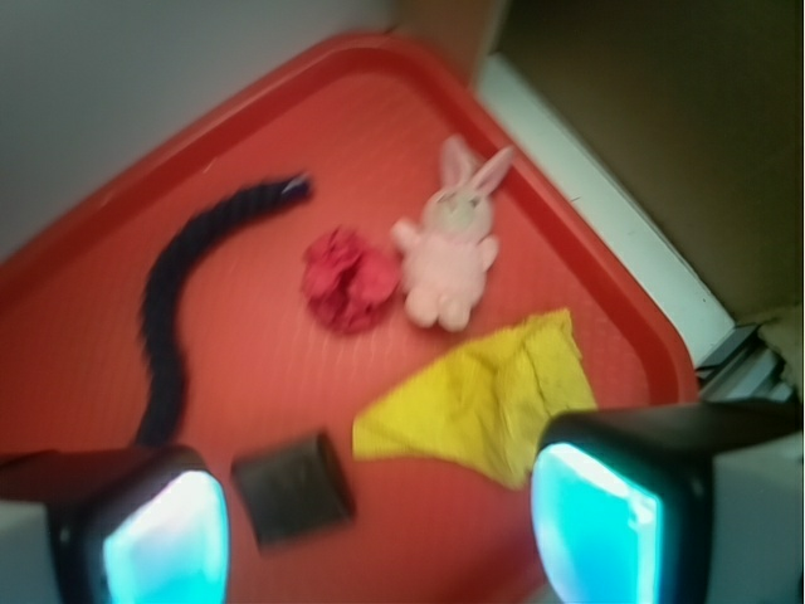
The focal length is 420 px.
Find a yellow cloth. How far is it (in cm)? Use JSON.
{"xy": [484, 397], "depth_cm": 19.3}
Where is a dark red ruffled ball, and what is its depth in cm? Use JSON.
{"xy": [349, 278], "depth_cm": 18.8}
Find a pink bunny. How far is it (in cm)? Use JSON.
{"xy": [449, 246], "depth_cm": 19.4}
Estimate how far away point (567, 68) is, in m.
0.218
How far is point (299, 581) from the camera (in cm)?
19.3
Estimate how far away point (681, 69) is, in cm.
16.6
